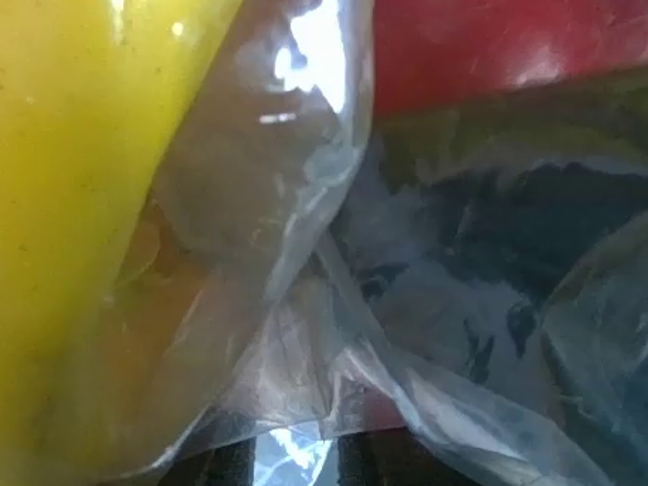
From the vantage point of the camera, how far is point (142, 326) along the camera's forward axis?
0.378ft

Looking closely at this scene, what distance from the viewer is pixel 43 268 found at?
0.108 meters

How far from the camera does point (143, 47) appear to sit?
0.105 meters

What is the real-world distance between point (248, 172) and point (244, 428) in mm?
32

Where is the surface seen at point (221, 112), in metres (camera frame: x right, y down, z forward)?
(-0.013, -0.016, 0.116)

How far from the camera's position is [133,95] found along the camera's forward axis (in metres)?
0.106

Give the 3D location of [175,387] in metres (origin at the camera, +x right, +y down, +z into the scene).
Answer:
(-0.019, 0.018, 0.116)

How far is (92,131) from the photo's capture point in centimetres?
10.5

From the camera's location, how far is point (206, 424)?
0.107 m

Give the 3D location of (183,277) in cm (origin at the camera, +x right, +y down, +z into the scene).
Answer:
(-1.8, 0.4, 11.7)

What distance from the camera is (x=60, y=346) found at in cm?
11.2

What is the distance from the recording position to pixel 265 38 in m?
0.115

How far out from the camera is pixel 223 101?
4.54 inches
